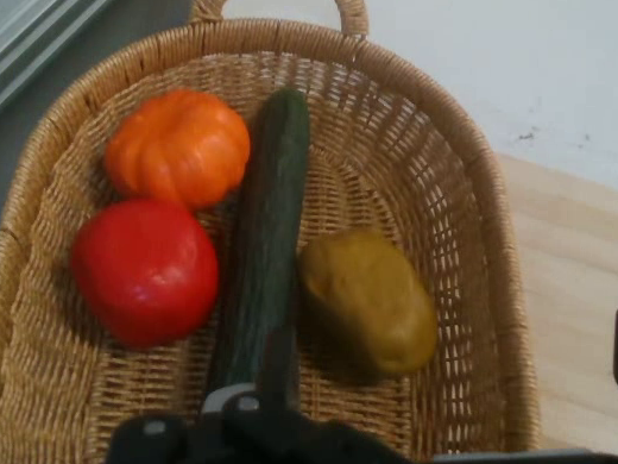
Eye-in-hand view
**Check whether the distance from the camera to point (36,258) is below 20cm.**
Nope.

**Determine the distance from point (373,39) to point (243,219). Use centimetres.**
Roughly 23.7cm.

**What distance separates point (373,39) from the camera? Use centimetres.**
That's 57.3cm.

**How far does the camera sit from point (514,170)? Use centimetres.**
I'd estimate 50.8cm.

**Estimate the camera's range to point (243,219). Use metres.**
Somewhere near 0.410m.

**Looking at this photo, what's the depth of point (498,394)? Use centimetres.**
Around 36.2cm.

